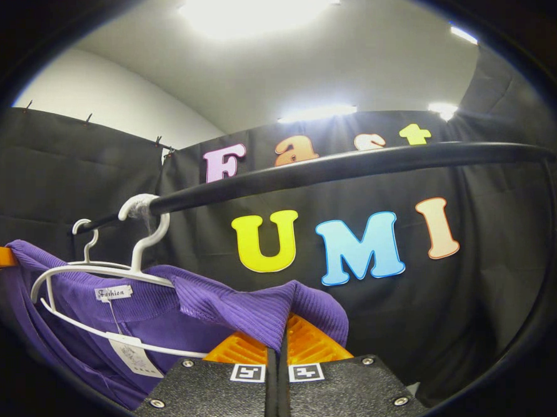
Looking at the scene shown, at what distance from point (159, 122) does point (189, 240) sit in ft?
5.863

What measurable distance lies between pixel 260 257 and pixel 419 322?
0.798 meters

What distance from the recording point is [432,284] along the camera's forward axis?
1.960ft

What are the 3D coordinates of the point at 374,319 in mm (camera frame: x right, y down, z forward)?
(393, 502, 623)

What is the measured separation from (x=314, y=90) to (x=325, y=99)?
0.731 feet

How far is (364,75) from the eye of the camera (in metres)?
1.643

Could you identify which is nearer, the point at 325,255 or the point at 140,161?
the point at 325,255

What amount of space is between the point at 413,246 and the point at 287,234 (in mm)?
542

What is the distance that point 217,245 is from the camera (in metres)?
0.907

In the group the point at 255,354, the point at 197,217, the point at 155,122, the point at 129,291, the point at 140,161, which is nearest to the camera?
the point at 255,354

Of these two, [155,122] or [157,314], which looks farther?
[155,122]

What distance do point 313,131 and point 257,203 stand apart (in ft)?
1.723

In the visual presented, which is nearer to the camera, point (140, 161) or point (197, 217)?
point (197, 217)

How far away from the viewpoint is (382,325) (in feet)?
1.983

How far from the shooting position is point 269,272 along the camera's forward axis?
2.627 feet

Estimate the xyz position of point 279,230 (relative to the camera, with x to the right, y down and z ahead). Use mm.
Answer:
(3, 107, 842)

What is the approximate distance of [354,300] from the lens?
671mm

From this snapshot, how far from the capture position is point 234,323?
9.9 cm

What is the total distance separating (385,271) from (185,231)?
987mm

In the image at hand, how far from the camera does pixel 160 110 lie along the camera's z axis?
1.829 meters

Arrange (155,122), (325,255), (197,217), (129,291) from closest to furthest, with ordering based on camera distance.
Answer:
(129,291) < (325,255) < (197,217) < (155,122)

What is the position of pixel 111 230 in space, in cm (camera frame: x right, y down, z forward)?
(-100.7, 13.4, 89.0)

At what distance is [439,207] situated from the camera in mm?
678
